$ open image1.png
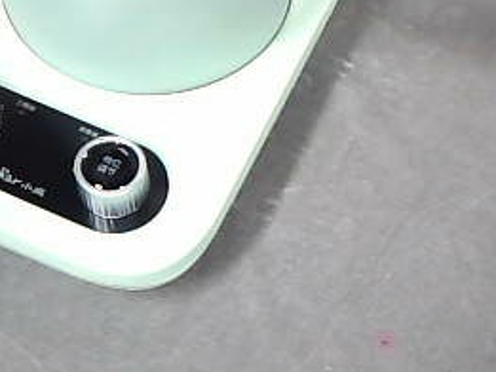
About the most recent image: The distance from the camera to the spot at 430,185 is 0.478 meters.
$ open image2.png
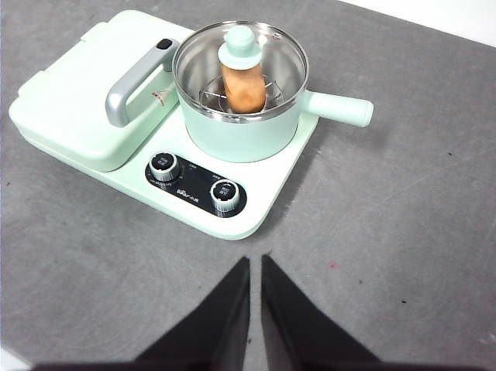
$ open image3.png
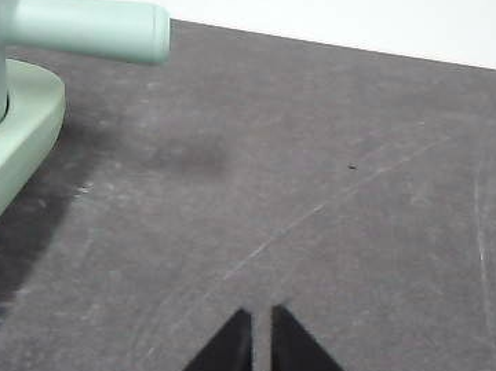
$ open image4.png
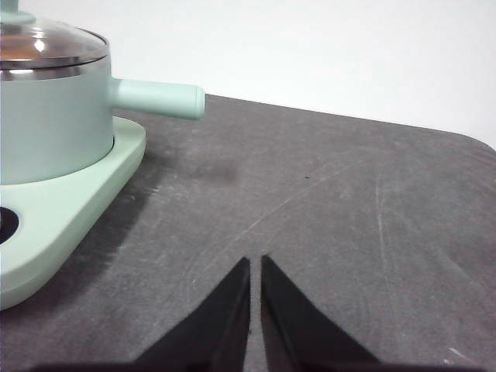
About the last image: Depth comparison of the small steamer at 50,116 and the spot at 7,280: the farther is the small steamer at 50,116.
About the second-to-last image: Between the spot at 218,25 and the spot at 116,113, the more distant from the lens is the spot at 218,25.
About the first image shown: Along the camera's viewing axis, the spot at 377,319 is 0.437 meters out.
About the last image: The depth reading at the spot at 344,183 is 0.463 meters.
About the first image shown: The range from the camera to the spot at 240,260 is 0.450 meters.
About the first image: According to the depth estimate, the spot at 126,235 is 0.391 meters from the camera.
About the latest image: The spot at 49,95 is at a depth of 0.251 meters.
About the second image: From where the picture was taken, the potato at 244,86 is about 0.403 meters away.
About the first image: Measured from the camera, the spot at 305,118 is 0.496 meters away.
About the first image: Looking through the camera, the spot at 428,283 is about 0.449 meters away.
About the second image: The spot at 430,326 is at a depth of 0.400 meters.
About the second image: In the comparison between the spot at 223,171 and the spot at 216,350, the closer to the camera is the spot at 216,350.
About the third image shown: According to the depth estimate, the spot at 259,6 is 0.693 meters from the camera.
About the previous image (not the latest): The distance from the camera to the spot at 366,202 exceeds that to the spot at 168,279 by 0.093 meters.
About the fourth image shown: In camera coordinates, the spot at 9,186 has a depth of 0.263 meters.
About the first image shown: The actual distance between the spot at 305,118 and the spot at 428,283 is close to 0.120 meters.
